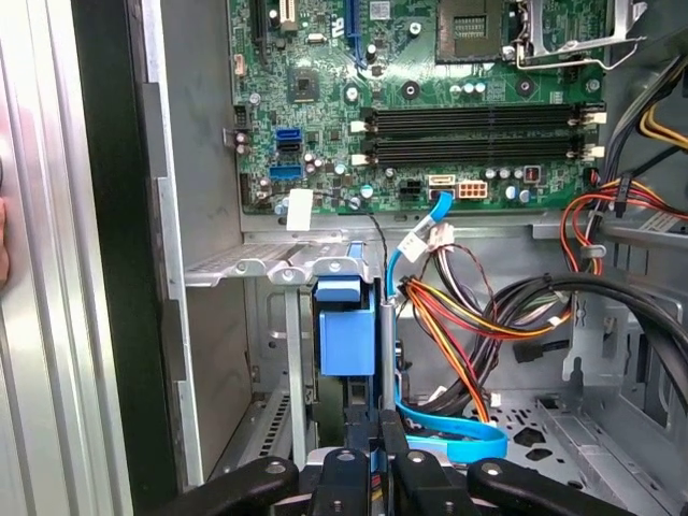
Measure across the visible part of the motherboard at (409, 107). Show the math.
Physical size: about 23.9 cm
Edge pixels: (233, 107), (603, 107)
Apparent size = 603 - 233 = 370 px
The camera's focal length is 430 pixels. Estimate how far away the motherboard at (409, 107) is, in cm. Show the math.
Distance = focal length * physical size / apparent size = 430 * 23.9 / 370 = 27.8 cm
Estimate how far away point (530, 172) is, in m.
0.281
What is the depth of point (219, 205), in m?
0.269
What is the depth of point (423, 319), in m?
0.257
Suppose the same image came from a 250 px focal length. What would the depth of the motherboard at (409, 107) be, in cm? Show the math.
Distance = focal length * physical size / apparent size = 250 * 23.9 / 370 = 16.1 cm
